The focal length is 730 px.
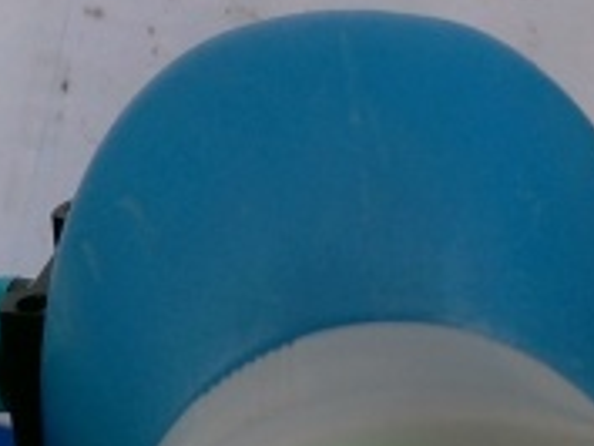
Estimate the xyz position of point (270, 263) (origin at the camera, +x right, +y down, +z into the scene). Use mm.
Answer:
(-3, 4, 81)

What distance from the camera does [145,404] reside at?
0.263 feet

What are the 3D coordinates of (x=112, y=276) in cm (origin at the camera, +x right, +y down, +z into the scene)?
(-2.2, 0.6, 8.6)

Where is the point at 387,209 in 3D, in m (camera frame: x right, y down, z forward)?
(0.010, -0.002, 0.084)

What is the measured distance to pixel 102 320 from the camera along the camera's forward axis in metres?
0.085

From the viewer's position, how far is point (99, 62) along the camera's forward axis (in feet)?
0.952

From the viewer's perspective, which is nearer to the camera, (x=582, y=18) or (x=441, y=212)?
(x=441, y=212)

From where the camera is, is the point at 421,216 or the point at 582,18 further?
the point at 582,18

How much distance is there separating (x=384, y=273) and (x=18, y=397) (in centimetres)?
5.3

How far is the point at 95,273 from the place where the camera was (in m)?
0.087

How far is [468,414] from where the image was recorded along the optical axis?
0.061 metres

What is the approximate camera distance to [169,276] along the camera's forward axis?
0.083m

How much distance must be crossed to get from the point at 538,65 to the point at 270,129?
243 mm

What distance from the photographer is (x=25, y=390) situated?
97 mm

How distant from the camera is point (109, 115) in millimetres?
294

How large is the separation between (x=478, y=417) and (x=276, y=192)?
0.115ft

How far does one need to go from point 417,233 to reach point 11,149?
25.1cm

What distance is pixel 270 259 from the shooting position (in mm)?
81
